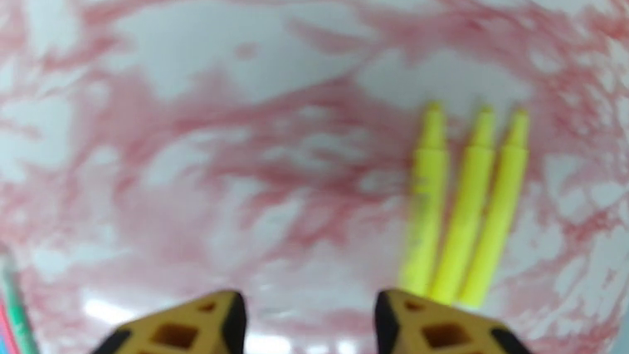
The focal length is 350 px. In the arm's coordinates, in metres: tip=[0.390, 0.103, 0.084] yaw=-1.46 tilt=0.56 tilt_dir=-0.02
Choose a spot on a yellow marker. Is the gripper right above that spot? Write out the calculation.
Yellow marker: pixel (513, 163)
Going straight down, the gripper lands at: (305, 249)
Gap right in the image ≈ 0.114 m
Gap up in the image ≈ 0.041 m
Image right, in the arm's axes = (cos(yaw), sin(yaw)) = (cos(-1.46), sin(-1.46)) = (0.111, -0.994)
Image up, in the arm's axes = (-sin(yaw), cos(yaw)) = (0.994, 0.111)
Move = gap right · image right + gap up · image up = 0.114 · (0.111, -0.994) + 0.041 · (0.994, 0.111) = (0.053, -0.109) m
Target = tip + move = (0.390, 0.103) + (0.053, -0.109) = (0.443, -0.006) m
Distance to move = √(0.053² + (-0.109)²) = 0.121 m
Lined up (within 0.02 m)? 0.121 ≥ 0.02, so no
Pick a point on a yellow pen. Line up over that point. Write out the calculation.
Yellow pen: pixel (430, 161)
Going straight down, the gripper lands at: (305, 249)
Gap right in the image ≈ 0.061 m
Gap up in the image ≈ 0.044 m
Image right, in the arm's axes = (cos(yaw), sin(yaw)) = (cos(-1.46), sin(-1.46)) = (0.111, -0.994)
Image up, in the arm's axes = (-sin(yaw), cos(yaw)) = (0.994, 0.111)
Move = gap right · image right + gap up · image up = 0.061 · (0.111, -0.994) + 0.044 · (0.994, 0.111) = (0.051, -0.056) m
Target = tip + move = (0.390, 0.103) + (0.051, -0.056) = (0.441, 0.047) m
Distance to move = √(0.051² + (-0.056)²) = 0.076 m
Lined up already (within 0.02 m)? 0.076 ≥ 0.02, so no
